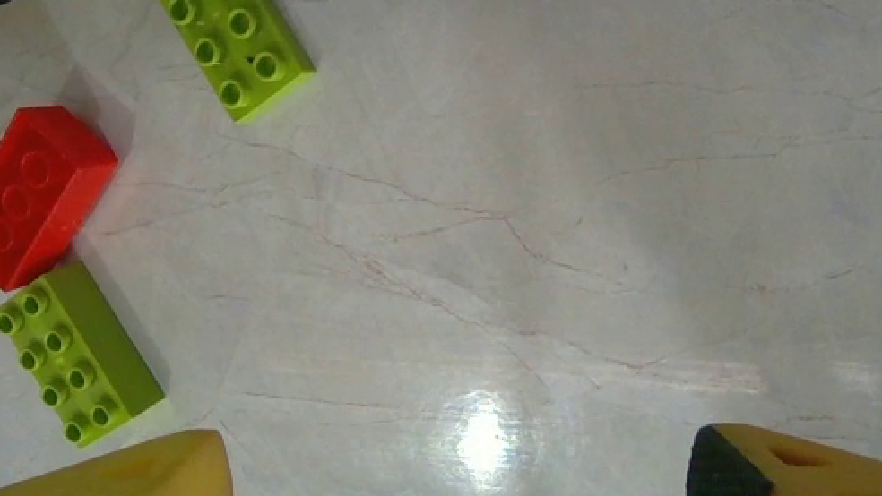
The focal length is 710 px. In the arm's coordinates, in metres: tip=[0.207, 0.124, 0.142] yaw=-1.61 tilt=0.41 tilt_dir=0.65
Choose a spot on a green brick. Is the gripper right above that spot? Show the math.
Green brick: at (228, 18)
Where the gripper would land: (570, 253)
Error right in the picture ≈ -0.106 m
Error up in the picture ≈ 0.074 m
Picture right, in the arm's axes = (cos(yaw), sin(yaw)) = (cos(-1.61), sin(-1.61)) = (-0.039, -0.999)
Picture up, in the arm's axes = (-sin(yaw), cos(yaw)) = (0.999, -0.039)
Move = error right × picture right + error up × picture up = -0.106 × (-0.039, -0.999) + 0.074 × (0.999, -0.039) = (0.078, 0.103) m
Goal = tip + move = (0.207, 0.124) + (0.078, 0.103) = (0.285, 0.227) m
Length of the move = √(0.078² + 0.103²) = 0.129 m
Lined up (within 0.02 m)? 0.129 ≥ 0.02, so no
